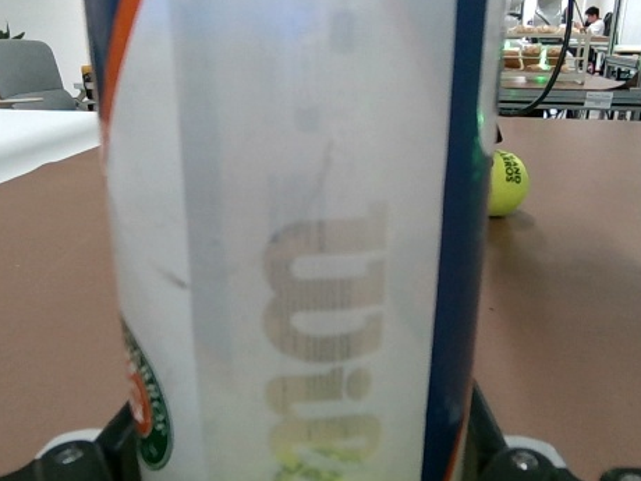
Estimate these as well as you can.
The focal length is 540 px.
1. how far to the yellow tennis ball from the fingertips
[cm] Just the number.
38.7
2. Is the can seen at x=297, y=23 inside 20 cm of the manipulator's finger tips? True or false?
true
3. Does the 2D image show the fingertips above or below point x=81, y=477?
above
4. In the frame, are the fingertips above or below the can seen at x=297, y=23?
below
